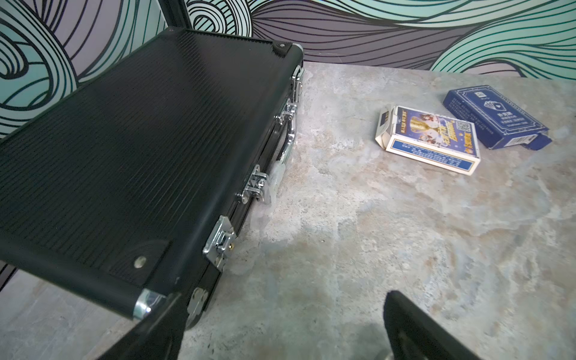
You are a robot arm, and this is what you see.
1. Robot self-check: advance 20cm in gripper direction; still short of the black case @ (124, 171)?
no
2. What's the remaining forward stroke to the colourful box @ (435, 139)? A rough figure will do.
approximately 16cm
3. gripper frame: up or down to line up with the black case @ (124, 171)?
up
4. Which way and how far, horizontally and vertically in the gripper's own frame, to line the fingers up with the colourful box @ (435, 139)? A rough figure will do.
17cm to the right; 3cm up
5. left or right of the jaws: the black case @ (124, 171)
left
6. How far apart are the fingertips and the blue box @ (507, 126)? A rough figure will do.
approximately 31cm
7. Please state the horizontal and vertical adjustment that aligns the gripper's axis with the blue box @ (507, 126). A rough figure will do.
26cm to the right; 4cm up
